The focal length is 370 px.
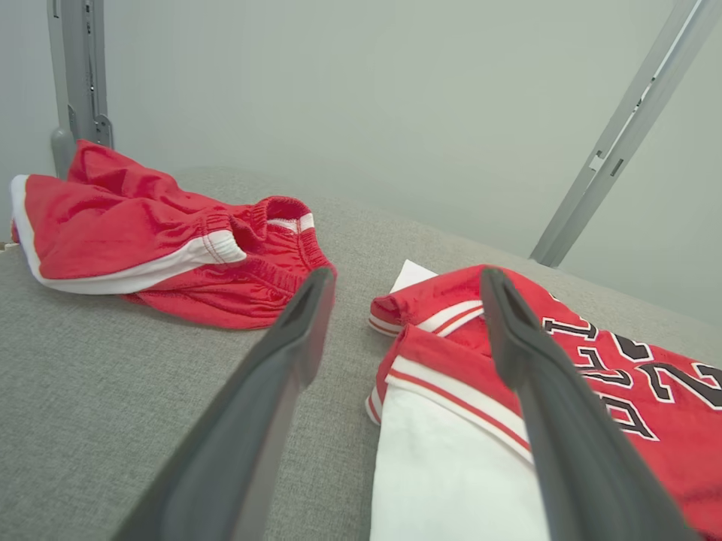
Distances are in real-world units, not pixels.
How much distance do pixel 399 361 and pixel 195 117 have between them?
2.520ft

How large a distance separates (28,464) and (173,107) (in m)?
0.766

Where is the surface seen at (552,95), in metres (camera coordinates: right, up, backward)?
(0.346, 0.319, -0.622)

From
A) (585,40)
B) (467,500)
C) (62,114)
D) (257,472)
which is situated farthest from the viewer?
(62,114)

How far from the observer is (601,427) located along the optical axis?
60 mm

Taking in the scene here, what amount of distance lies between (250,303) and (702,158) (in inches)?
33.19

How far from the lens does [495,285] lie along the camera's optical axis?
93 millimetres

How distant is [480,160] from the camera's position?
706mm

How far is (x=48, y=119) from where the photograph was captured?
2.114 feet

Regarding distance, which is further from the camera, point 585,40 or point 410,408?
point 585,40

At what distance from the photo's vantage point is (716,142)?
1.967 feet

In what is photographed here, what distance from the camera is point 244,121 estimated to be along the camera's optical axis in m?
0.758

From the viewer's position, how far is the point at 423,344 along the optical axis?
0.210m

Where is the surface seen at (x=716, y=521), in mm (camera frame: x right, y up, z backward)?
(214, -153, -195)

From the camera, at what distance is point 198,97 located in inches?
29.44

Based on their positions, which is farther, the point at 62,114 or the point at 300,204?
the point at 62,114

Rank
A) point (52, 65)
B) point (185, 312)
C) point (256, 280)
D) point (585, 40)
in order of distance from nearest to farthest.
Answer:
point (185, 312) → point (256, 280) → point (585, 40) → point (52, 65)

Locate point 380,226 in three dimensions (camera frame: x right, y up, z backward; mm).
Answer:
(24, 54, -445)

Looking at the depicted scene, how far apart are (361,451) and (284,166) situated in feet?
2.235

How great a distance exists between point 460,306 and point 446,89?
54.2 centimetres

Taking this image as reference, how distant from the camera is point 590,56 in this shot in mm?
579

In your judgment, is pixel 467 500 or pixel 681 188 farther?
pixel 681 188

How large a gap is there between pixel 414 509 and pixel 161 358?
16.9cm
